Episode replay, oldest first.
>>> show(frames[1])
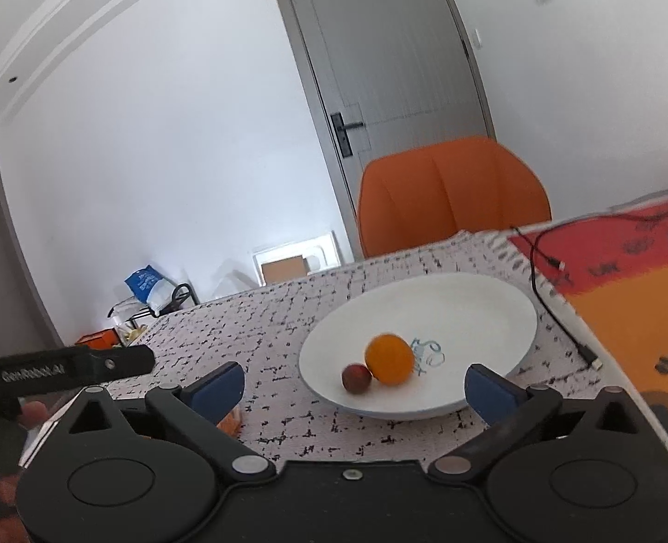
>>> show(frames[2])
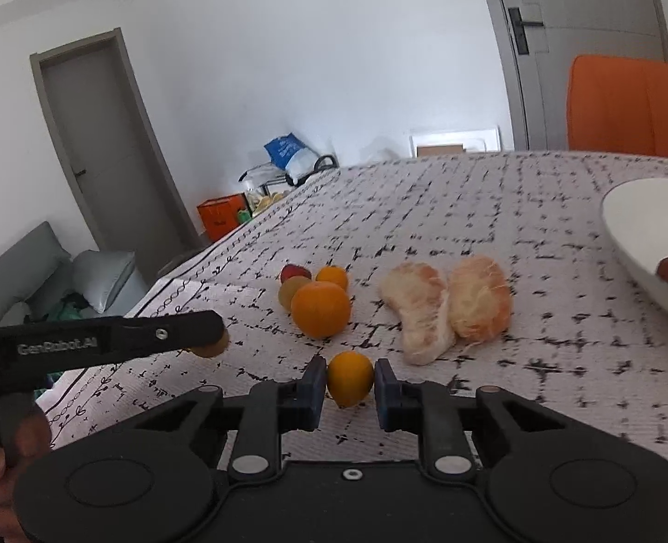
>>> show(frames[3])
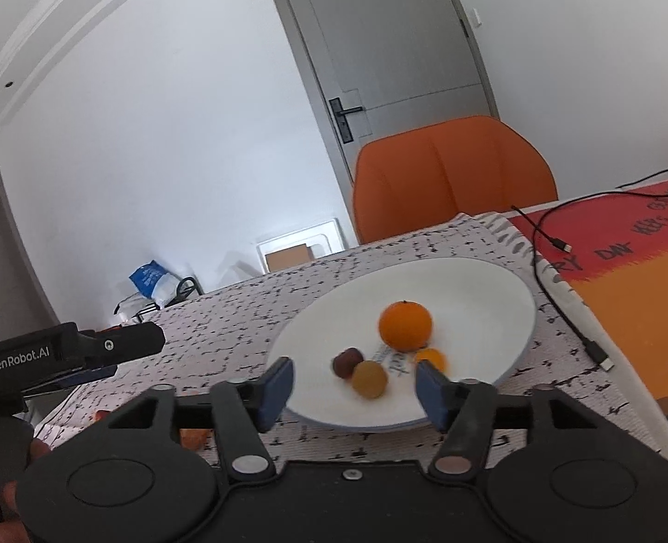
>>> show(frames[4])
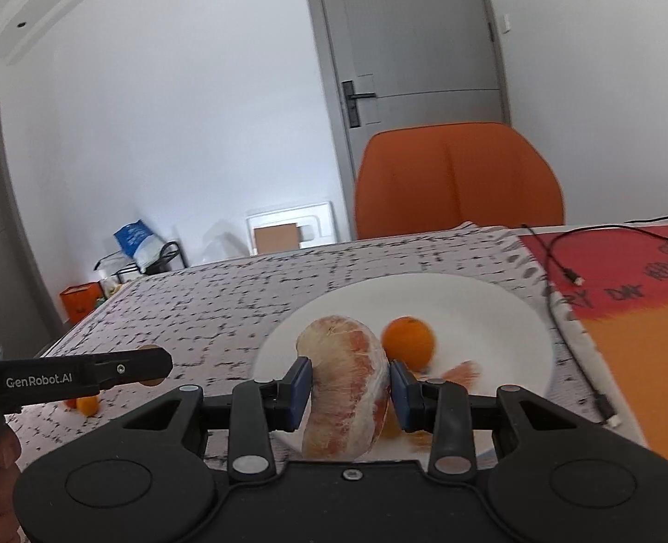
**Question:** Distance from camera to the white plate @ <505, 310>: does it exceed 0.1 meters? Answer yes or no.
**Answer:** Yes

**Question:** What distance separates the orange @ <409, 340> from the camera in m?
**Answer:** 0.228

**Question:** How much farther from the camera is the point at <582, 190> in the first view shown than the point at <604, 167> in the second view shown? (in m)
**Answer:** 0.611

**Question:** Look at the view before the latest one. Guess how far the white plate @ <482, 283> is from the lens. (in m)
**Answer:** 0.270

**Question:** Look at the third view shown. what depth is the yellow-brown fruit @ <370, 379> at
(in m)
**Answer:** 0.223

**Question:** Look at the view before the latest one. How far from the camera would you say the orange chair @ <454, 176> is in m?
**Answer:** 0.757

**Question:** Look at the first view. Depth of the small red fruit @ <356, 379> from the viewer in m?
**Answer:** 0.262

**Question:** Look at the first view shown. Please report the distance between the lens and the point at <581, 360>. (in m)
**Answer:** 0.214

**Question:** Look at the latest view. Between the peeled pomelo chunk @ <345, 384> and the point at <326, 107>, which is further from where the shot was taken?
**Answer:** point at <326, 107>

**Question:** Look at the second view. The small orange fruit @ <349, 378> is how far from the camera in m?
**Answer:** 0.119

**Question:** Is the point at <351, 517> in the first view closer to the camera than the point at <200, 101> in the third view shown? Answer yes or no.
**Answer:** Yes

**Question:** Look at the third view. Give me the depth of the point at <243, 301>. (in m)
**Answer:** 0.507

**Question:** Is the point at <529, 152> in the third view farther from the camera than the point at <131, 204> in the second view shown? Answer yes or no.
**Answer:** No

